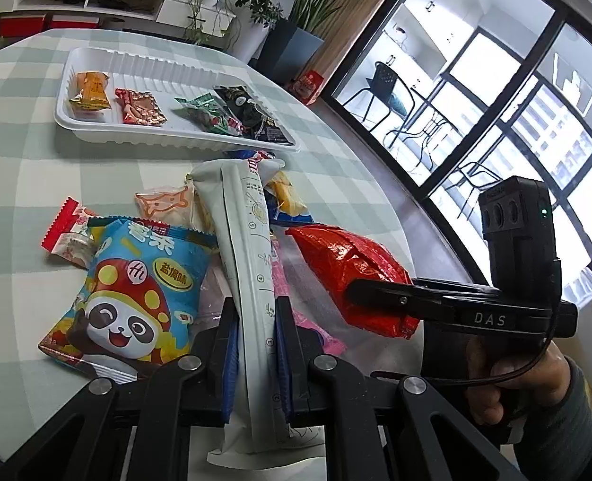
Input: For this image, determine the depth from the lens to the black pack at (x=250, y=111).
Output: Roughly 34.9 centimetres.
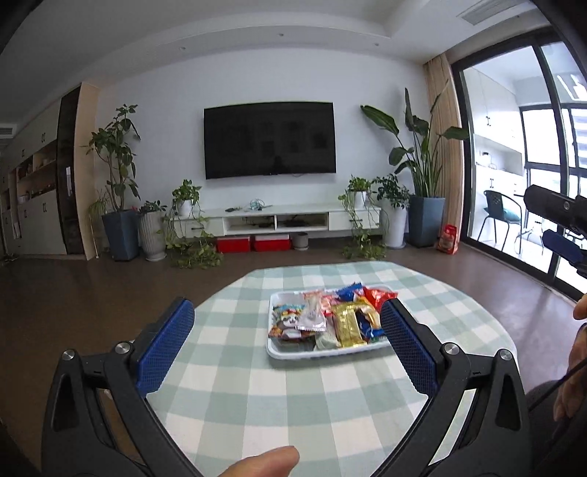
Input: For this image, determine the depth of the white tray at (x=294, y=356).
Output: Roughly 31.1 centimetres.
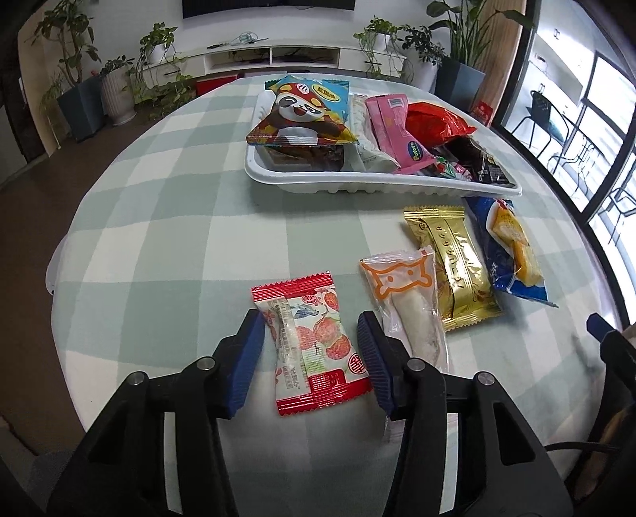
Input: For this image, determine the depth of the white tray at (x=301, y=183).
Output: Roughly 16.0 centimetres.
